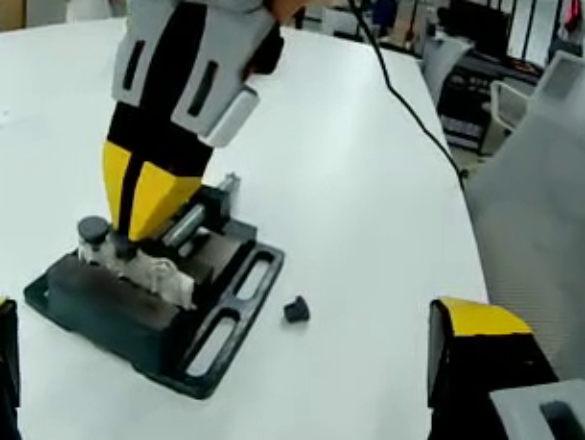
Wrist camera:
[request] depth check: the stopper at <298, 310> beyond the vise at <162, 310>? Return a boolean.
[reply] True
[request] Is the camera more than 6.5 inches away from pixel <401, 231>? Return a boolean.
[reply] True
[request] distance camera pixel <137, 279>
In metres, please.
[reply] The depth is 0.21 metres.
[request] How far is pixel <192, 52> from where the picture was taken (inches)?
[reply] About 7 inches from the camera.
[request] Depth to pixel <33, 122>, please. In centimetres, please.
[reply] Looks like 44 centimetres.
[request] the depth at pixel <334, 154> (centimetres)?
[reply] Its depth is about 55 centimetres.
